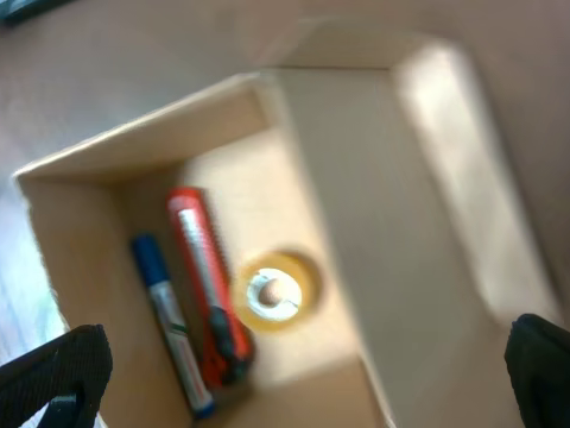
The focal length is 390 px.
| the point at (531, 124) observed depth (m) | 0.27 |
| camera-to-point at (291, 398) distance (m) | 0.27 |
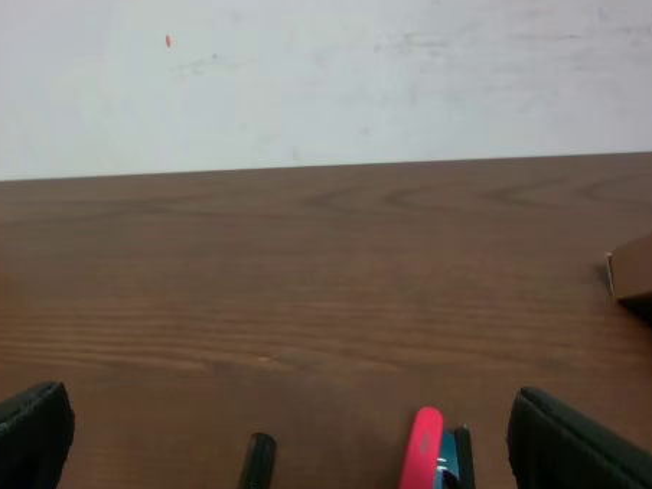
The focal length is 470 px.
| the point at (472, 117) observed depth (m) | 0.56 |
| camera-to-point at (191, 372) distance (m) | 0.32 |
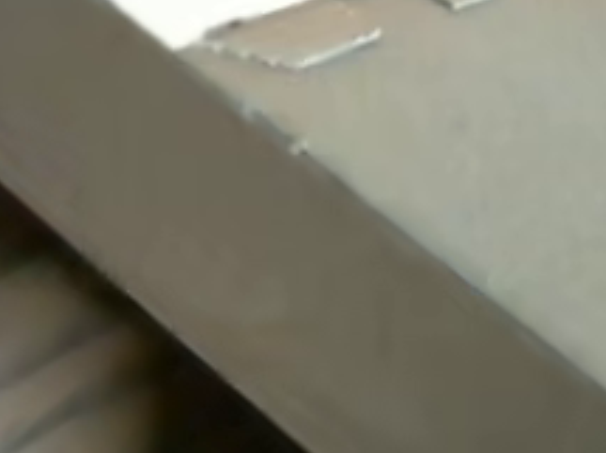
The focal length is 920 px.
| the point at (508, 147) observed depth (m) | 0.18 |
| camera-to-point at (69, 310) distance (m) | 0.15 |
